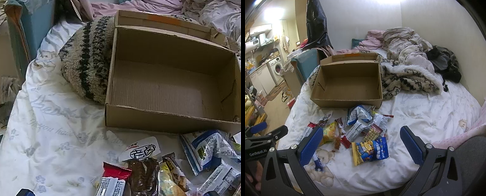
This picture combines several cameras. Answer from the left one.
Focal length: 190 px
If I'm looking through this camera, how far away is the bed @ (x=60, y=154)?
(A) 0.308 metres
(B) 0.147 metres
(A) 0.308 metres
If I'm looking through this camera, how far away is the surface at (x=8, y=137)?
(A) 0.346 metres
(B) 0.203 metres
(C) 0.588 metres
(A) 0.346 metres
If I'm looking through this camera, how far away is the surface at (x=124, y=183)?
(A) 0.240 metres
(B) 0.118 metres
(C) 0.342 metres
(D) 0.168 metres
(A) 0.240 metres
If I'm looking through this camera, how far away is the surface at (x=240, y=184)?
(A) 0.453 metres
(B) 0.246 metres
(B) 0.246 metres
If I'm looking through this camera, how far away is the surface at (x=168, y=11)?
(A) 0.930 metres
(B) 1.443 metres
(C) 2.238 metres
(B) 1.443 metres
If I'm looking through this camera, how far away is the surface at (x=222, y=98)?
(A) 0.617 metres
(B) 0.435 metres
(B) 0.435 metres
